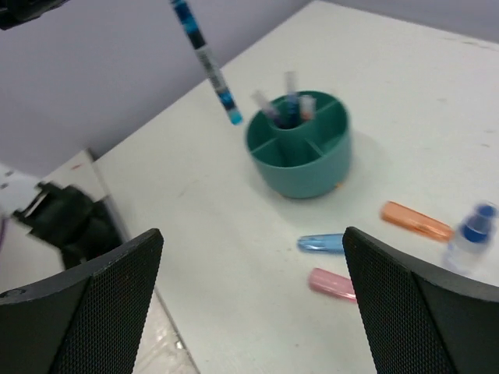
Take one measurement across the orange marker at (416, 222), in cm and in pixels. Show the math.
Physical size ≈ 2.6 cm
Edges: (413, 232), (420, 213)
Size in the image = √((420 - 413)² + (232 - 213)²) = 20 px
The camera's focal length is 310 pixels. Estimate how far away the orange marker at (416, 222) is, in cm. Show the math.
Depth = focal length × physical size / size in the image = 310 × 2.6 / 20 = 40.3 cm
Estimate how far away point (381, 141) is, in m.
0.48
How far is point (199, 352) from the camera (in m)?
0.39
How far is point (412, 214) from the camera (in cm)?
39.1
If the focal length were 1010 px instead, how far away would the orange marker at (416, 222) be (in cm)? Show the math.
Depth = focal length × physical size / size in the image = 1010 × 2.6 / 20 = 131.3 cm
